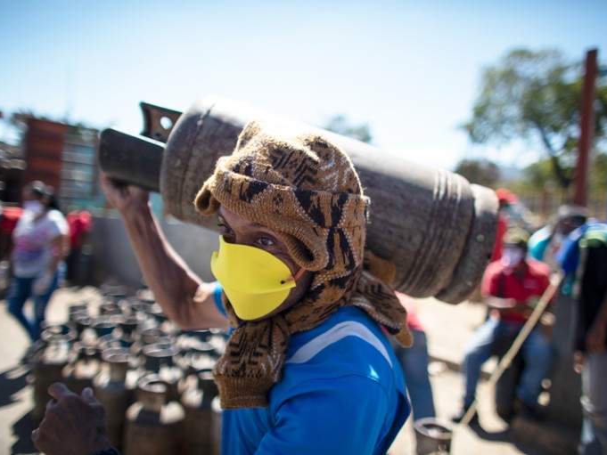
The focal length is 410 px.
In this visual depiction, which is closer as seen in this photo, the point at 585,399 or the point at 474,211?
the point at 474,211

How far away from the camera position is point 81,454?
3.78 ft

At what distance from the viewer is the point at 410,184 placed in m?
1.41

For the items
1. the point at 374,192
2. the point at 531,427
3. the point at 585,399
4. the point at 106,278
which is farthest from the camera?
the point at 106,278

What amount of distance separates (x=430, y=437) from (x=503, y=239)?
4.09 meters

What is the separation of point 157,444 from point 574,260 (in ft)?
11.5

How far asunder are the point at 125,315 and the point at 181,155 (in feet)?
14.2

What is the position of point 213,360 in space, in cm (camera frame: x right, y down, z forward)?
(-76, 113, 345)

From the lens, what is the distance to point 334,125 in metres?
35.3

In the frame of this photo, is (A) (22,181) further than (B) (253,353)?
Yes

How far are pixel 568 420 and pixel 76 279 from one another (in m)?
9.91

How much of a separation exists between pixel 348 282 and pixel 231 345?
38 centimetres

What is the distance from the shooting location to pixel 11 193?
11.3 metres

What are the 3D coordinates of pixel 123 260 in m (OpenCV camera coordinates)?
(-4.34, 0.80, 9.87)

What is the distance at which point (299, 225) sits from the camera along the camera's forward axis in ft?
3.33

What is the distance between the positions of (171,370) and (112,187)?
2.04m

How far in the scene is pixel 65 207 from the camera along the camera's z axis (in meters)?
12.8

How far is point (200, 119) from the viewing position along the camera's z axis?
1.45 m

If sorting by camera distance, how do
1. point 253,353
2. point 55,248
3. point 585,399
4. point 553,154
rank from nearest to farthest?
1. point 253,353
2. point 585,399
3. point 55,248
4. point 553,154

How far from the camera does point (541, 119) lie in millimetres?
17990

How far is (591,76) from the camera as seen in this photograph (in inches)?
177

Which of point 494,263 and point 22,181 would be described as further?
point 22,181

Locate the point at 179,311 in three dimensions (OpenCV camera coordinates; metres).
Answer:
(-0.54, 0.37, 1.79)
